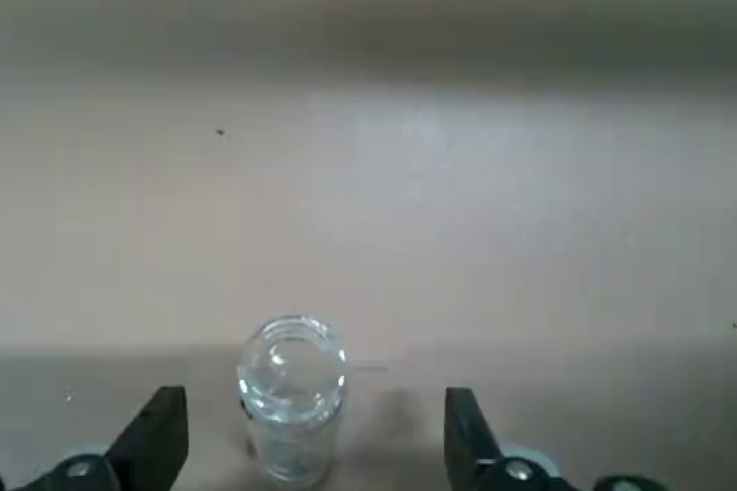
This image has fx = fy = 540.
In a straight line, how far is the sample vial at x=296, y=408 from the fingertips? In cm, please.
2.4 cm
